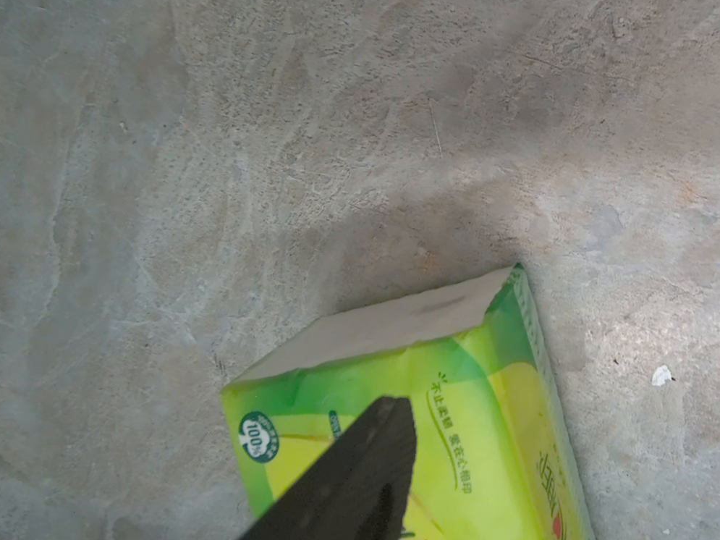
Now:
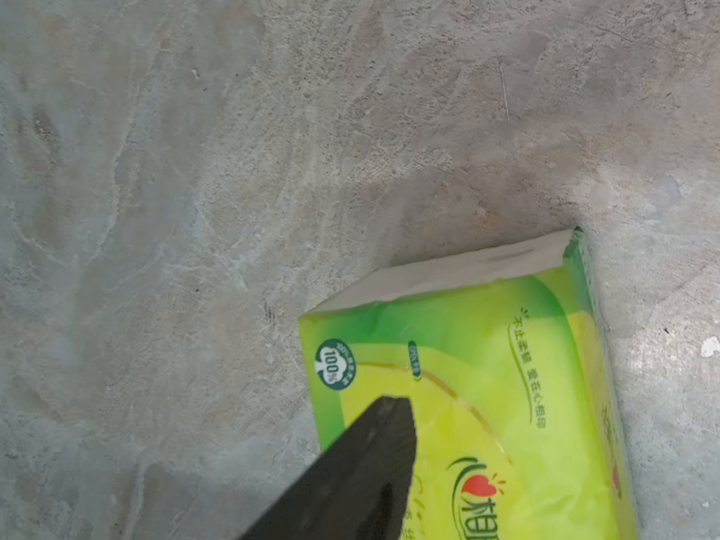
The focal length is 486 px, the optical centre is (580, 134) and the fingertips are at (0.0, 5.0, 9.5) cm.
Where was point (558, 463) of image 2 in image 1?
[488, 526]
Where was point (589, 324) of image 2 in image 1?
[522, 374]
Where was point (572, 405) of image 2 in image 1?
[499, 466]
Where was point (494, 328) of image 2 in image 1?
[413, 395]
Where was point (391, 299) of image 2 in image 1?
[313, 366]
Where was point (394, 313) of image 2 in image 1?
[314, 382]
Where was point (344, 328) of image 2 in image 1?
[265, 400]
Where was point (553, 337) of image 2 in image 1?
[474, 399]
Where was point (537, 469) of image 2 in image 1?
[467, 534]
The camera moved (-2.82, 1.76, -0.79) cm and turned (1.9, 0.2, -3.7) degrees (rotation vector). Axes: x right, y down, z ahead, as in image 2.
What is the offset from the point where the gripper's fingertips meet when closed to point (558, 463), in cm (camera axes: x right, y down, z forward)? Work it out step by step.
In image 1: (488, 526)
Lens distortion: small
Without the rotation = (488, 526) rotated by (-1.9, -0.2, 3.7) degrees = (457, 547)
Parallax in x = 457 - 558 = -101 px
Pixels from centre = 457 - 580 = -123 px
Depth = (focal length * move right - pixels from centre * move ahead) / parallax = (486 * (-2.82) - (-123) * (-0.79)) / (-101) = (-1370.52 - 97.17) / (-101) = -1467.69 / (-101) = 14.5 cm
Right of the camera: about -0.6 cm
Down from the camera: about 9.1 cm
From the fingertips = (right, down, depth) - fingertips = (-0.6, 9.1, 14.5) - (0.0, 5.0, 9.5) = (-0.6, 4.1, 5.0) cm
Is that point where the fingertips would close? no
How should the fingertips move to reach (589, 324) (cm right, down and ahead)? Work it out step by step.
In image 1: (522, 374)
Lens distortion: small
Without the rotation = (522, 374) rotated by (-1.9, -0.2, 3.7) degrees = (503, 390)
Parallax in x = 503 - 589 = -86 px
Pixels from centre = 503 - 580 = -77 px
Depth = (focal length * move right - pixels from centre * move ahead) / parallax = (486 * (-2.82) - (-77) * (-0.79)) / (-86) = (-1370.52 - 60.83) / (-86) = -1431.35 / (-86) = 16.6 cm
Right of the camera: about 0.3 cm
Down from the camera: about 6.0 cm
From the fingertips = (right, down, depth) - fingertips = (0.3, 6.0, 16.6) - (0.0, 5.0, 9.5) = (0.3, 1.0, 7.1) cm
Is that point where the fingertips would close? no
